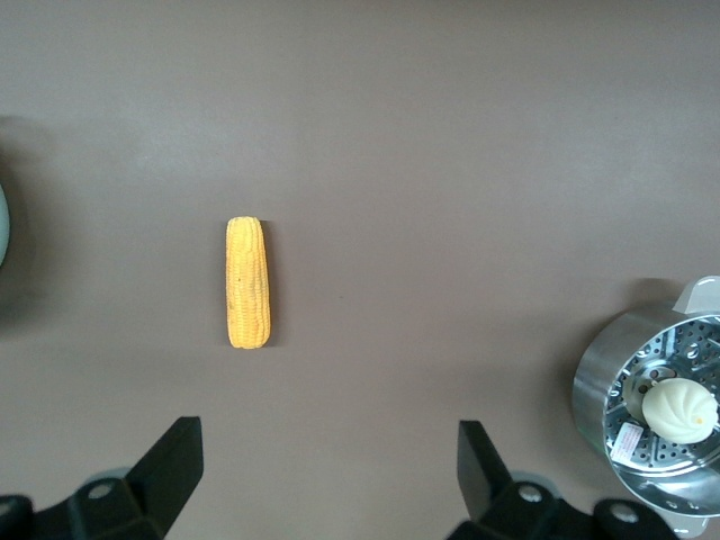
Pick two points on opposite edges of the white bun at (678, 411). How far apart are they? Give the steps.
True size ≈ 7.8 cm
Edges: (662, 437), (698, 382)
Apparent size = √((698 − 662)² + (437 − 382)²) = 66 px
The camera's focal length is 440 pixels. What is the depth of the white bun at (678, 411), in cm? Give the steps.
Distance from the camera = focal length × true size ÷ apparent size = 440 × 7.8 ÷ 66 = 52.0 cm
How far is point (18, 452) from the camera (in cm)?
56.7
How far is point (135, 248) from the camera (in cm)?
53.5
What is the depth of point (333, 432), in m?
0.564
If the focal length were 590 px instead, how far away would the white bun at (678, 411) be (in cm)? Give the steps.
Distance from the camera = focal length × true size ÷ apparent size = 590 × 7.8 ÷ 66 = 69.7 cm
